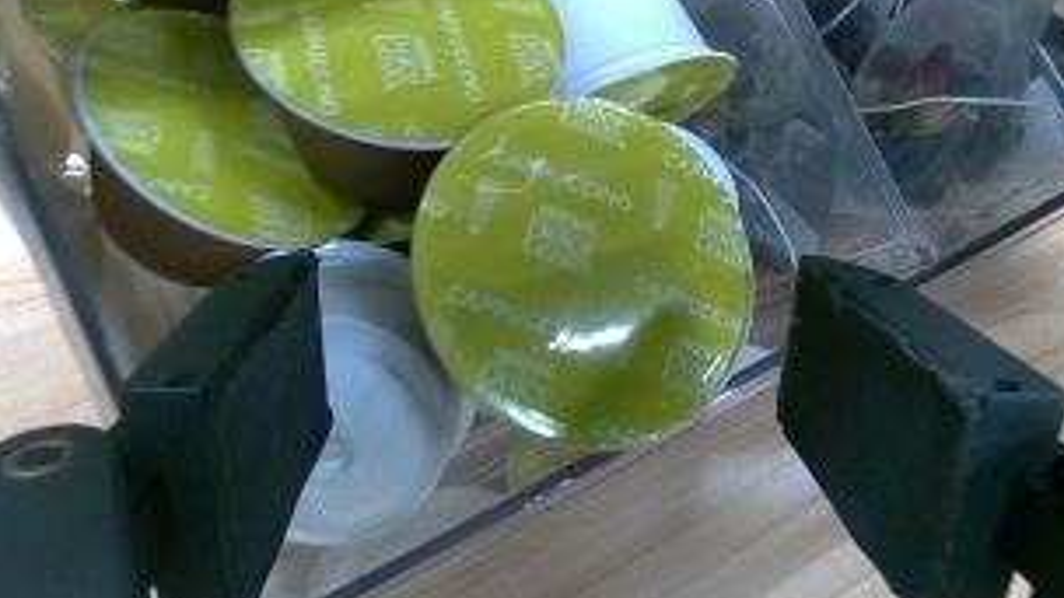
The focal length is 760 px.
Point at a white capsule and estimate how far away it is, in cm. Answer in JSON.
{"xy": [379, 407], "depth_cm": 11.2}
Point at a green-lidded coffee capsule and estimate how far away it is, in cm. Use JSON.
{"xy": [582, 299], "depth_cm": 10.8}
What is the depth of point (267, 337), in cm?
8.2
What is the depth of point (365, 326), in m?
0.113
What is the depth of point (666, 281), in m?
0.113
